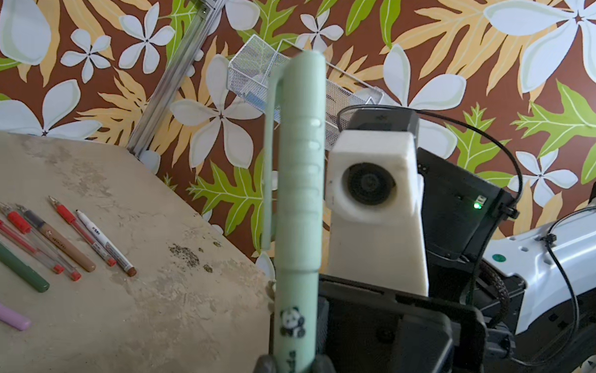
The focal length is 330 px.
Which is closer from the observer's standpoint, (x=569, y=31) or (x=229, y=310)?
(x=229, y=310)

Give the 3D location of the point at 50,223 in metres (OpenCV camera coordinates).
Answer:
(-0.322, 0.045, 0.429)

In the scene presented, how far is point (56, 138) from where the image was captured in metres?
0.625

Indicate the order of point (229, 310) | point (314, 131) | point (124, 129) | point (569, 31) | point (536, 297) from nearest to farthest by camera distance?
point (314, 131) → point (536, 297) → point (229, 310) → point (569, 31) → point (124, 129)

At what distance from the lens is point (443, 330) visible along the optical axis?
0.133m

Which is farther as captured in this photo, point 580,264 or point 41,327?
point 41,327

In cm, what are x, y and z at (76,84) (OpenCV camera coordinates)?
(-42.6, -18.3, 63.7)

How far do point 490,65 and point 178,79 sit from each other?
0.680m

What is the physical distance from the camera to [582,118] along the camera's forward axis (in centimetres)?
58.9

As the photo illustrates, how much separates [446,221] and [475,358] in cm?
8.0

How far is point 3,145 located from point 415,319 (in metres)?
0.633

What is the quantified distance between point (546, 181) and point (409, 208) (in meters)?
0.611

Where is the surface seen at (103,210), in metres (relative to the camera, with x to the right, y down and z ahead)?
(-0.309, 0.036, 0.525)

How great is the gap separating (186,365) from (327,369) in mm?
355

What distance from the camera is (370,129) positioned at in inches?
5.66

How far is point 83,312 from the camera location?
35.2 cm

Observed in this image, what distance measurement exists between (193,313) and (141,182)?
1.107 ft

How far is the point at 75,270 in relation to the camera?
382 millimetres

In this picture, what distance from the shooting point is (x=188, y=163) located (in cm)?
83.1

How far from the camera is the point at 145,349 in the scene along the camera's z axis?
1.184ft

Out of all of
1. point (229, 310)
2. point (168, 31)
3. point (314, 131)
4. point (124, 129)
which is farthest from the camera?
point (124, 129)

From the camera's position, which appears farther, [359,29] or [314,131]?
[359,29]

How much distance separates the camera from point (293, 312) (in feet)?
0.291
